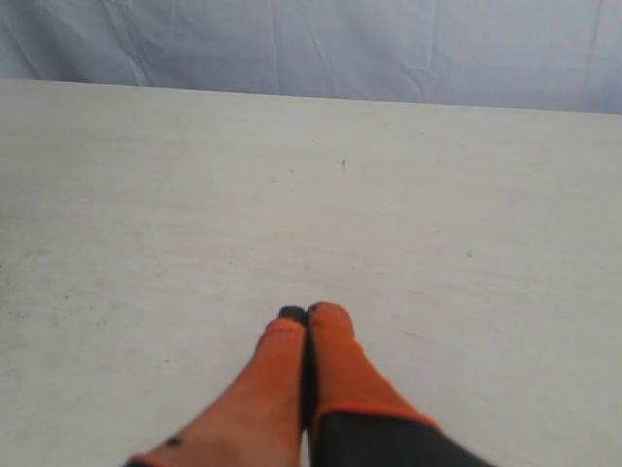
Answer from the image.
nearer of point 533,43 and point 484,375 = point 484,375
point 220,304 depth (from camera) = 13.8 inches
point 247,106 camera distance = 25.3 inches
